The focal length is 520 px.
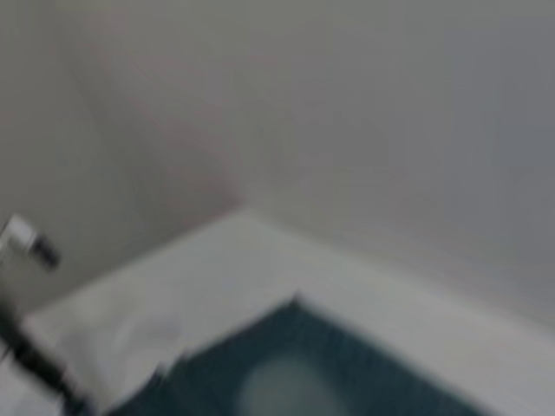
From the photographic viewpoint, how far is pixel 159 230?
1339 mm

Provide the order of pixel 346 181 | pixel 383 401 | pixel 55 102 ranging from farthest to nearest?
pixel 55 102 → pixel 346 181 → pixel 383 401

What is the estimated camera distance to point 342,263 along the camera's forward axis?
0.710 metres

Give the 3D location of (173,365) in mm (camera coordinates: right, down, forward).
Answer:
(-131, 186, 629)

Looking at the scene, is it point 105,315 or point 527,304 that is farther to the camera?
point 105,315

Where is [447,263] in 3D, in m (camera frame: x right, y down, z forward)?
(0.190, 0.063, 0.612)

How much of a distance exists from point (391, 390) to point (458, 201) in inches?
7.78

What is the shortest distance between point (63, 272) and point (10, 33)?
1.744ft

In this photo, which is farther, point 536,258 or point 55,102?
point 55,102

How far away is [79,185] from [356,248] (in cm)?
74.1

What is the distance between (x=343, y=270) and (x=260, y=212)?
0.923 feet

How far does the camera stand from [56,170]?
1.160 meters

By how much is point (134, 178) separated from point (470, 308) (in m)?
0.914

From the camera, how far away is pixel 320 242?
778 mm

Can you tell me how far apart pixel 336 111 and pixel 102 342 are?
443mm

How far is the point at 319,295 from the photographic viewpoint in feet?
2.178

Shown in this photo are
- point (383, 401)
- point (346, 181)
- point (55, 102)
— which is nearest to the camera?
point (383, 401)

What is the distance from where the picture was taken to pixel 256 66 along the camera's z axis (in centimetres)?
71.7

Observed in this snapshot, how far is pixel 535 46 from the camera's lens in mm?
373

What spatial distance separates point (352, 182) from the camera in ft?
2.221

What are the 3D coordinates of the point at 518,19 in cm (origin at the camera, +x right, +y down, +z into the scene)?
(16.6, -13.5, 37.6)

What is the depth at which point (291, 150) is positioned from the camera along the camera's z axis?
758mm

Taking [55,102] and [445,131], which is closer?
[445,131]
